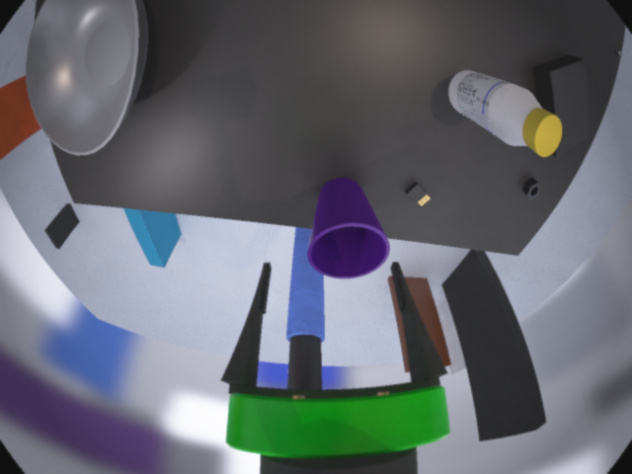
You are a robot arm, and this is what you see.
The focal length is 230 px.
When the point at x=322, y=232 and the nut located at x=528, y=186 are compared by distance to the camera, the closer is the point at x=322, y=232.
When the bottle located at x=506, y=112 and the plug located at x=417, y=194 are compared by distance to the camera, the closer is the bottle.
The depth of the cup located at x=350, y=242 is 23.8 cm.
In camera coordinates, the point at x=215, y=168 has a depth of 22.5 cm.
